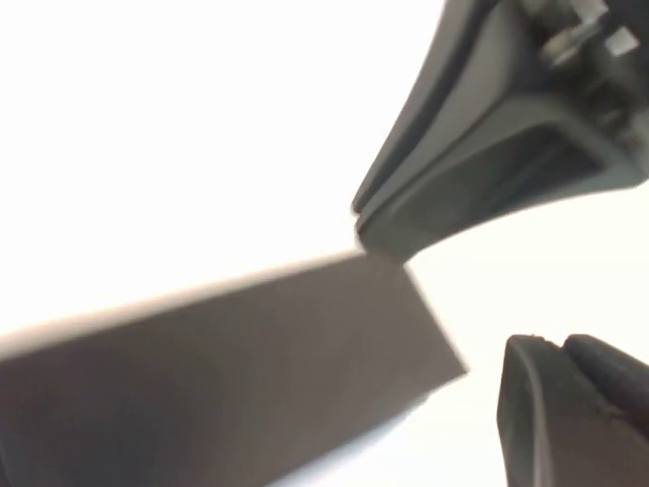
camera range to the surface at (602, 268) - 35.4 centimetres
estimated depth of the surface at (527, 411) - 8.1 centimetres
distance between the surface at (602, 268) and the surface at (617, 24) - 26.4 centimetres
